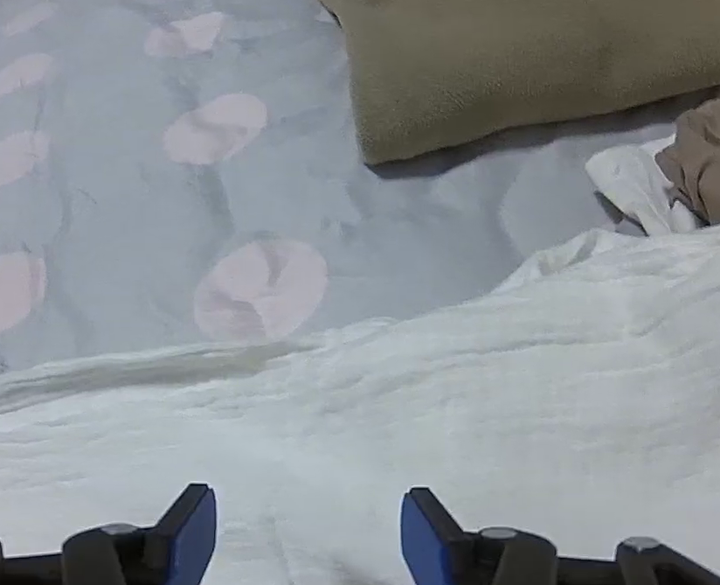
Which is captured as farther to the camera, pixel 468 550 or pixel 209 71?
pixel 209 71

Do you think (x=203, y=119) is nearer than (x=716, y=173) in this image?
No

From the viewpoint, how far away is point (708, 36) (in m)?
0.312

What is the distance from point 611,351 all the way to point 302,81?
278mm

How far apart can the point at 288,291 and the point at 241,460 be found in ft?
0.287

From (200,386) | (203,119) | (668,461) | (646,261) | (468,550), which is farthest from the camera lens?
(203,119)

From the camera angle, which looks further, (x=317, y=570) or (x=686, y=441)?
(x=317, y=570)

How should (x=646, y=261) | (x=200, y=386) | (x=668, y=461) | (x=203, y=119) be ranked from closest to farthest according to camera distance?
(x=668, y=461)
(x=646, y=261)
(x=200, y=386)
(x=203, y=119)

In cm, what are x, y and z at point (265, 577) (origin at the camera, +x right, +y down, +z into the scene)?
(-3.4, 10.5, 22.7)

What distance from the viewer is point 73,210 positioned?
0.382m

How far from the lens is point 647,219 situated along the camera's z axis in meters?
0.267

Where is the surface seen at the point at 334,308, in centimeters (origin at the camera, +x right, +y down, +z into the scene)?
(-1.2, 0.7, 30.4)

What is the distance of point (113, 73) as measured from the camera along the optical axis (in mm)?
476

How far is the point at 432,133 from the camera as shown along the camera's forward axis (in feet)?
1.085

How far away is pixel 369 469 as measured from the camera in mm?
235

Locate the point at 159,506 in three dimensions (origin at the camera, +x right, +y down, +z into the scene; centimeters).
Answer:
(-8.2, 8.7, 25.1)

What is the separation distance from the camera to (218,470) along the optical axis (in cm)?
25.8

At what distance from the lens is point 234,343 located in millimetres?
290

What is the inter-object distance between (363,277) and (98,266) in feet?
0.499

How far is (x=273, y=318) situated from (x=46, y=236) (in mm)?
173

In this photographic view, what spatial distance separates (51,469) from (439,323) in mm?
186

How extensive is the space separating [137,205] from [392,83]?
0.162 metres

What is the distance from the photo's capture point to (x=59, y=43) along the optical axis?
54.3cm
